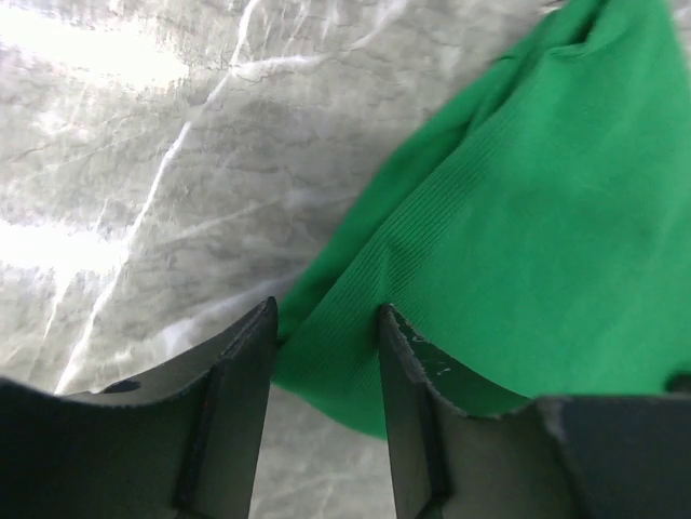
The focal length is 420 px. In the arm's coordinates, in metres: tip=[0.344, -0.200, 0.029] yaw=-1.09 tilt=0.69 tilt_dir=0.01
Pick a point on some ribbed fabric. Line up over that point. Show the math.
Ribbed fabric: at (524, 229)
Spot straight below the gripper: (327, 312)
Offset right in the image: about 0.083 m
Offset up in the image: about 0.025 m
Image right, in the arm's axes = (cos(yaw), sin(yaw)) = (cos(-1.09), sin(-1.09)) = (0.462, -0.887)
Image up, in the arm's axes = (-sin(yaw), cos(yaw)) = (0.887, 0.462)
Move = offset right * image right + offset up * image up = 0.083 * (0.462, -0.887) + 0.025 * (0.887, 0.462) = (0.061, -0.062) m
New position = tip + move = (0.344, -0.200) + (0.061, -0.062) = (0.405, -0.262) m
Length of the move = sqrt(0.061^2 + (-0.062)^2) = 0.087 m
Lined up before the move (within 0.02 m)? 0.087 >= 0.02, so no
